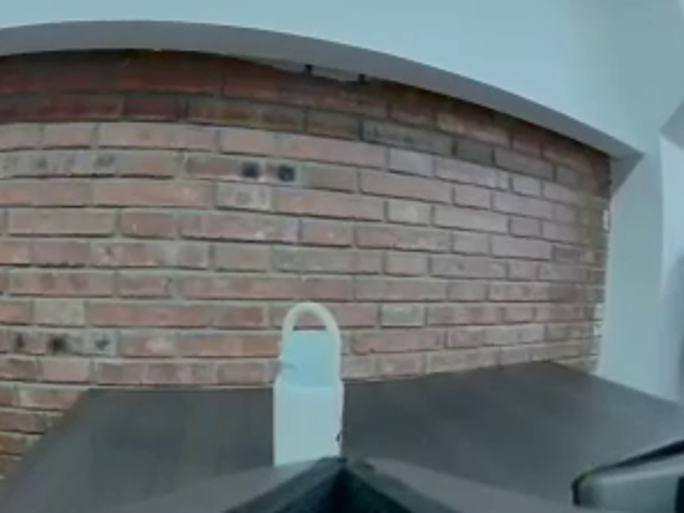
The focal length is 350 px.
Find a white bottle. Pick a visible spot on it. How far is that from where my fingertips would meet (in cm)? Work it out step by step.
Where the fingertips would meet: at (369, 448), depth ≈ 11.0 cm
White bottle: at (308, 377), depth ≈ 39.1 cm
Forward = object depth - fingertip depth = 39.1 - 11.0 = 28.1 cm
Right of the fingertips ≈ -5.0 cm
Down from the fingertips ≈ 5.0 cm
Distance = √(forward² + right² + down²) = √(28.1² + (-5.0)² + 5.0²) = 29.0 cm
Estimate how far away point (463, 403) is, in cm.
65.8
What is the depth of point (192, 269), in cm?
65.1
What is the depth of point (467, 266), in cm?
84.1
